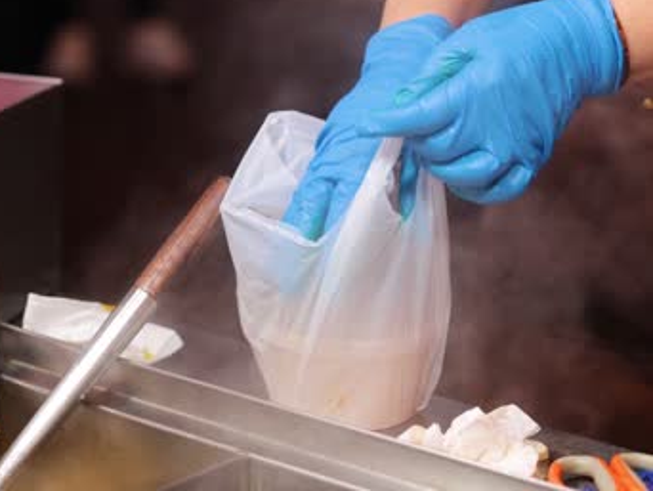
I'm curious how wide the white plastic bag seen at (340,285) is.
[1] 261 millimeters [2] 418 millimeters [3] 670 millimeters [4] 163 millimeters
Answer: [4] 163 millimeters
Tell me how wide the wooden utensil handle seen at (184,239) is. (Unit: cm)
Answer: 2.1 centimeters
